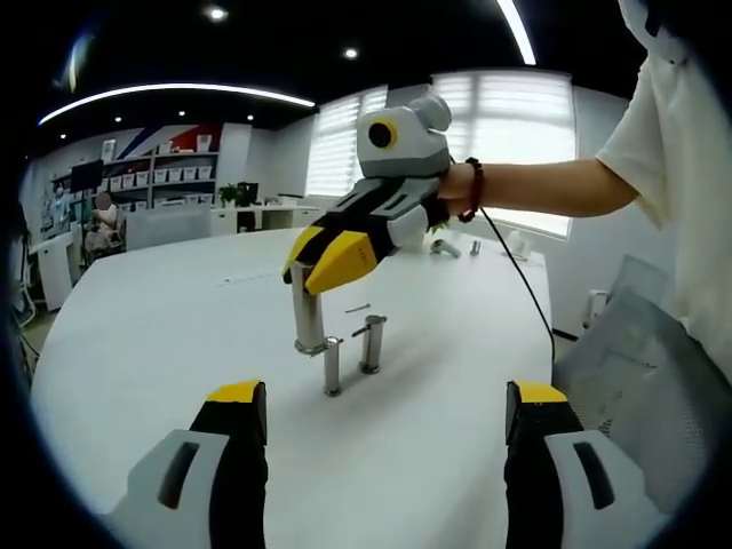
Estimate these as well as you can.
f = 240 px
Query: What distance is the held pin seen at 304,311 from the camera at? Round it. Say it as you would aloud.
Result: sixteen centimetres
Query: Work out how far the spot at pixel 398,331 is from the camera's viewpoint. Round it. Say it as you would aloud.
Result: thirty-five centimetres
Query: is the spot at pixel 382,410 nearer to camera compared to the spot at pixel 567,141
Result: yes
Query: Please report the distance between the lens and the spot at pixel 538,126. Round it. Say it as you would aloud.
Result: one hundred seventy-two centimetres
Query: Which of the spot at pixel 407,97 or the spot at pixel 519,228 is the shorter distance from the camera?
Result: the spot at pixel 519,228
Query: Report the depth value at the spot at pixel 353,141. Round it. Say it as you would aloud.
Result: three hundred twenty-seven centimetres
